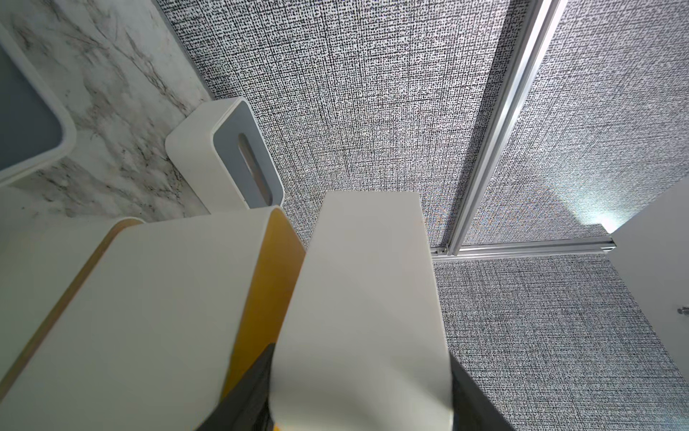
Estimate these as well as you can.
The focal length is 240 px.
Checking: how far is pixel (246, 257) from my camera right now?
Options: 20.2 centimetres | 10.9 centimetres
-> 10.9 centimetres
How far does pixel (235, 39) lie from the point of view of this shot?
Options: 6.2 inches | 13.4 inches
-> 13.4 inches
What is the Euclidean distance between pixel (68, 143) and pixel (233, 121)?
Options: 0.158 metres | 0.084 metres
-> 0.158 metres
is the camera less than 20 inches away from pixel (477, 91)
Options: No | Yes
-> Yes
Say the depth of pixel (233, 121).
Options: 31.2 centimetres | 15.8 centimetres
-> 31.2 centimetres
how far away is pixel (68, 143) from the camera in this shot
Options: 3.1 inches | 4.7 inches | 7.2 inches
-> 7.2 inches
